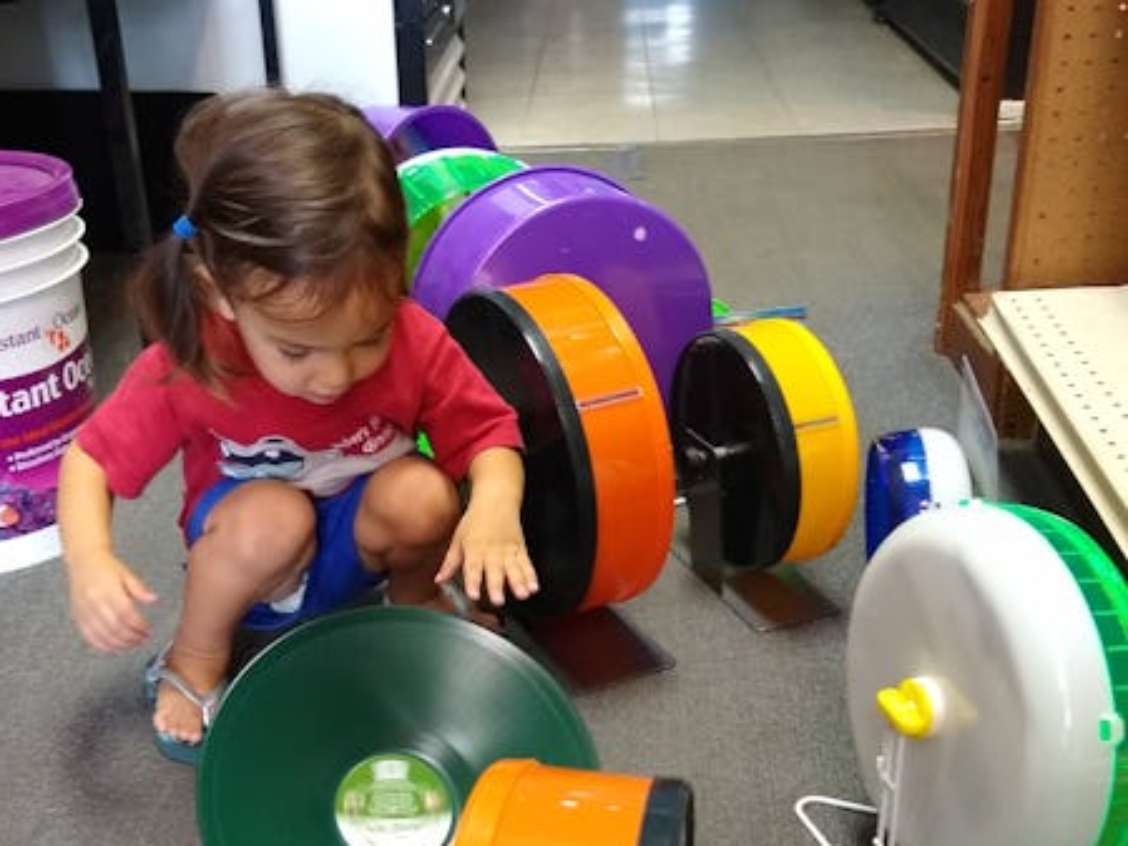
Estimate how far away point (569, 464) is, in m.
1.151
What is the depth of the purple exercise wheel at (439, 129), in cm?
201.6
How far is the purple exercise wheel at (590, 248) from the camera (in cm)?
150.0
